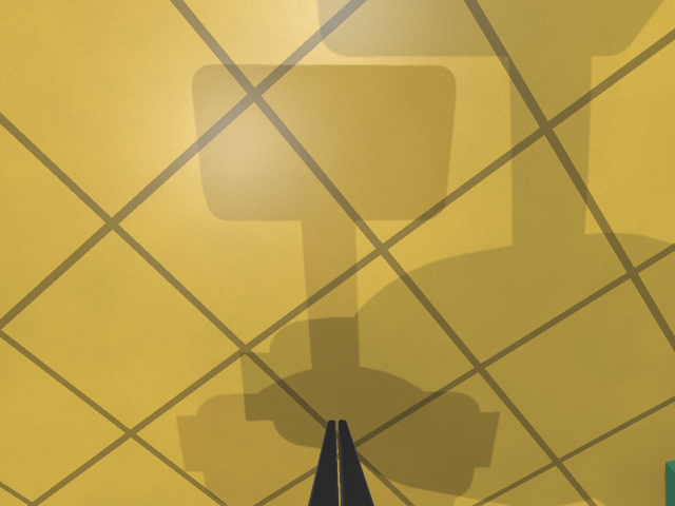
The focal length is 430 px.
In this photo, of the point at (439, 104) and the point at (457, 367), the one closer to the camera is the point at (439, 104).
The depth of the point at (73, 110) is 10.4cm.
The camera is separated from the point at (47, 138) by 10.6cm.
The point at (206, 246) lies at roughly 11.7cm from the camera.
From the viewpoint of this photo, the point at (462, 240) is 11.8cm away.
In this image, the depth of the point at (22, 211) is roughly 11.3cm.
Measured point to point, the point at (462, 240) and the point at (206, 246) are 7.0cm apart.
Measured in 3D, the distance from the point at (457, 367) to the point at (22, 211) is 13.0cm.
